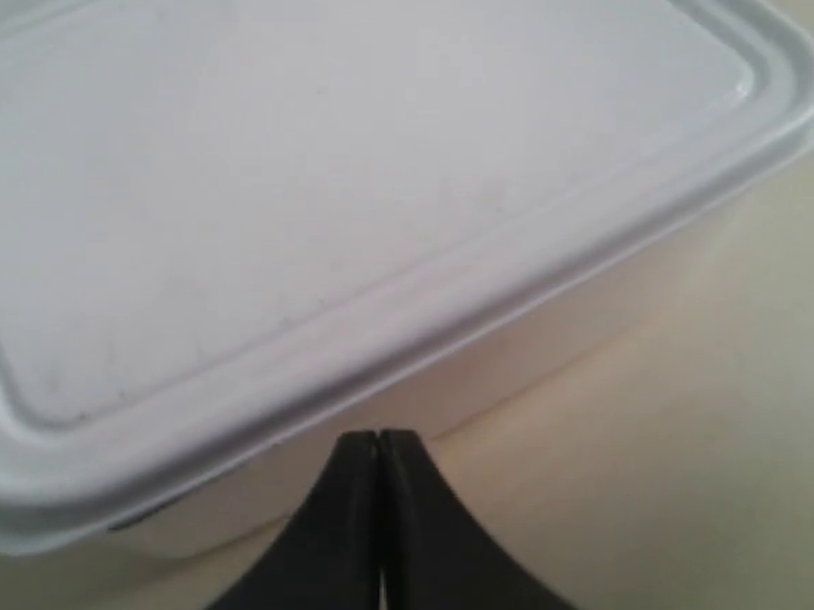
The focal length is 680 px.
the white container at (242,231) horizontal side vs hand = Left
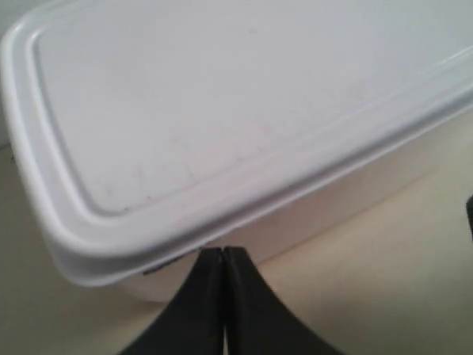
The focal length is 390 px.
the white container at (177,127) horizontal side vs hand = Left
